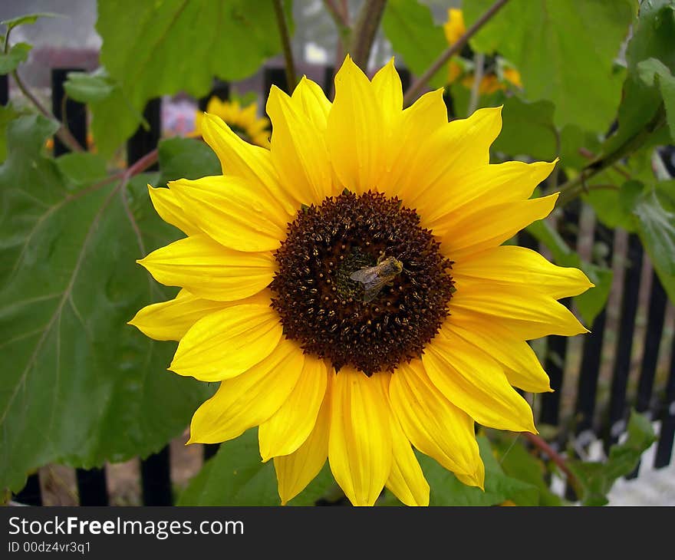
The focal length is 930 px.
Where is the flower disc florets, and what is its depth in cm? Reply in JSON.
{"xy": [342, 297], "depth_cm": 26.6}
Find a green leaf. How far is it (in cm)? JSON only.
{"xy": [245, 479], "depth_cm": 30.6}
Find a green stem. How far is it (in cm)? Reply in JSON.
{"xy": [610, 159], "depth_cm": 30.8}
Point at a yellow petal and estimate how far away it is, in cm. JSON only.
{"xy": [515, 309], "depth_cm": 25.4}
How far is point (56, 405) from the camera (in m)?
0.318
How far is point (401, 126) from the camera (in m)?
0.250
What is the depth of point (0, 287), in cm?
32.1
